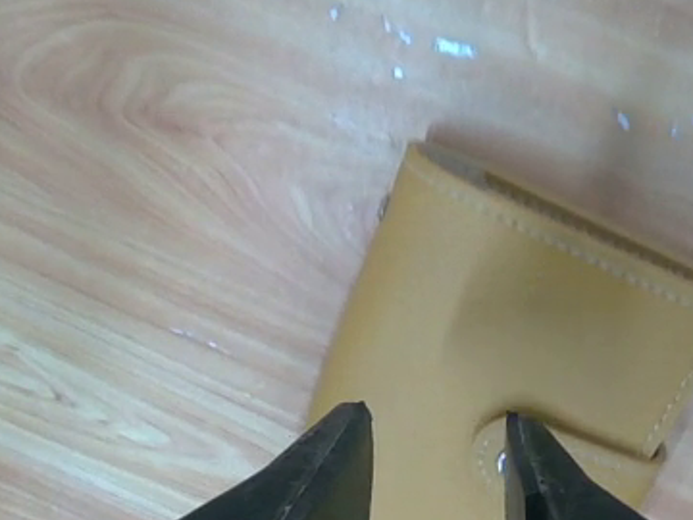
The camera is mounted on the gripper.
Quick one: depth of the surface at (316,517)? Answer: Roughly 10.2 cm.
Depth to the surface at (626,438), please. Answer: Roughly 17.4 cm.
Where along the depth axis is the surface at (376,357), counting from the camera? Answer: Roughly 18.0 cm.
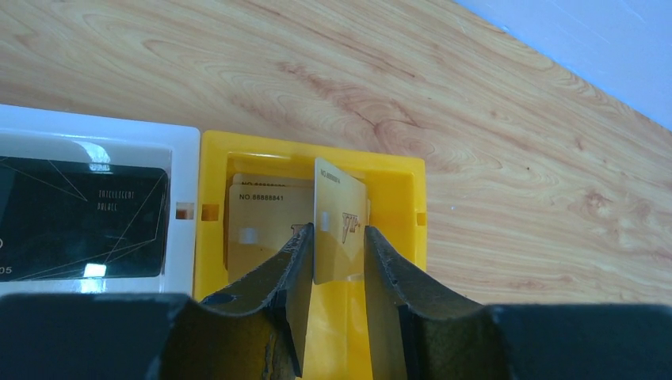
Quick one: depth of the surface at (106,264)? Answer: Roughly 16.2 cm.
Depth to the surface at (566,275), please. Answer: Roughly 37.5 cm.
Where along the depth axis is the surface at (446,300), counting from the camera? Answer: Roughly 7.3 cm.
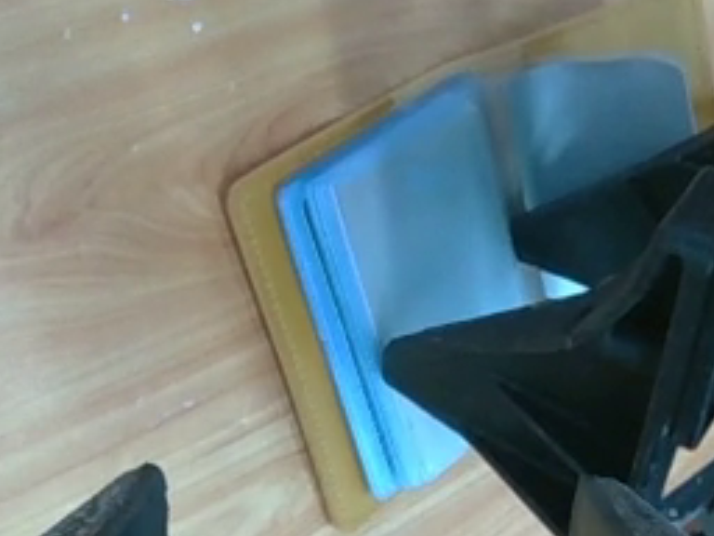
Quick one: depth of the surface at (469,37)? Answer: Roughly 33.4 cm.
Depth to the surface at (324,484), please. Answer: Roughly 32.2 cm.
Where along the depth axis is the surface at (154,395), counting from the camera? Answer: Roughly 28.5 cm.
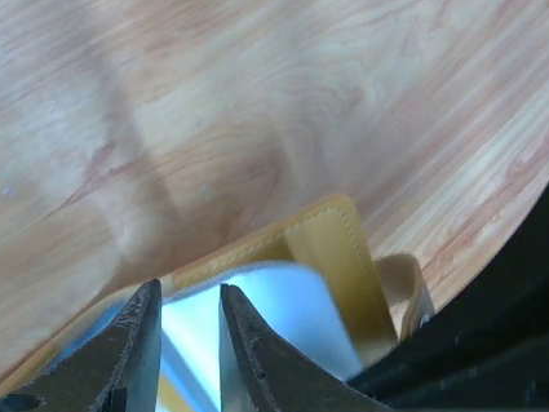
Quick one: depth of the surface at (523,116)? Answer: Roughly 31.8 cm.
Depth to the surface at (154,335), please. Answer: Roughly 10.8 cm.
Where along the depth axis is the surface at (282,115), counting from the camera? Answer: Roughly 20.2 cm.
